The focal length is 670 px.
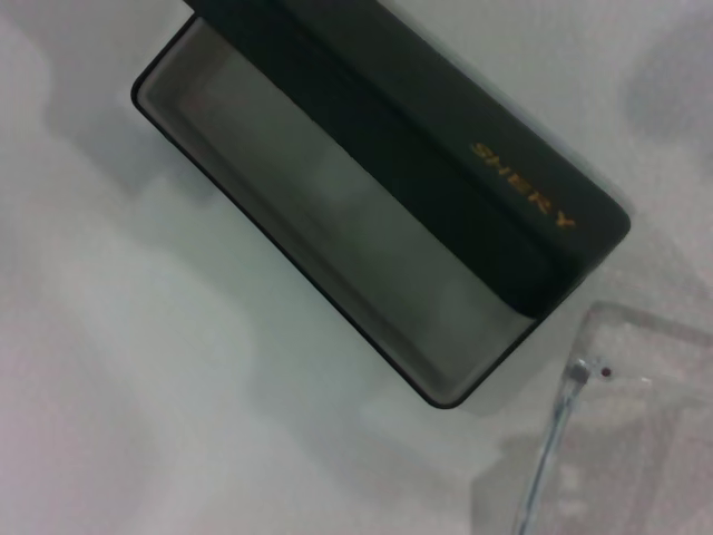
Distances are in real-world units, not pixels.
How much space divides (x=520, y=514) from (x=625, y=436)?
0.040m

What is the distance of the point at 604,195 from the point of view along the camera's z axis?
187mm

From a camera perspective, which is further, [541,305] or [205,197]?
[205,197]

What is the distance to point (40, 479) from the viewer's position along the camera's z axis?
0.255m

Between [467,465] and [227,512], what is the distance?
0.086 meters

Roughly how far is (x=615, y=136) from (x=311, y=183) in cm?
10.0

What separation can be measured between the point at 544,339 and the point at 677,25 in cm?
10.7

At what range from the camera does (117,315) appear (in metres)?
0.253

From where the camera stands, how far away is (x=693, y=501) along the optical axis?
201 millimetres

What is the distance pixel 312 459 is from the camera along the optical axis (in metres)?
0.230

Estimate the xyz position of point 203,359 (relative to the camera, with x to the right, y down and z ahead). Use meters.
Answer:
(-0.058, 0.032, 0.243)

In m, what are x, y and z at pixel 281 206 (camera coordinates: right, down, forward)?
(-0.029, -0.022, 0.237)

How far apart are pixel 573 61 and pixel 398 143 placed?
3.66 inches

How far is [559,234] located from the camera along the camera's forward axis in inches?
6.04

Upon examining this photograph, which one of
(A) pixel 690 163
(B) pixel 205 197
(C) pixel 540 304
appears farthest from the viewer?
(B) pixel 205 197

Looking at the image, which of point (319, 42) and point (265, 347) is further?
point (265, 347)

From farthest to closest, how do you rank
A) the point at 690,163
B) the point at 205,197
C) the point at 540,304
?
the point at 205,197, the point at 690,163, the point at 540,304

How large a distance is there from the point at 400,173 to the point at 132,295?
13.7 centimetres

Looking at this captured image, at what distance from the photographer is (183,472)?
242mm

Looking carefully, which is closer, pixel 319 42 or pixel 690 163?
pixel 319 42

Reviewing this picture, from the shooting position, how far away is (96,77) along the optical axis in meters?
0.266

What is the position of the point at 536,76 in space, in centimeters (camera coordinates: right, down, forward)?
(5.6, -6.3, 22.1)

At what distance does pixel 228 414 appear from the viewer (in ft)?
0.784
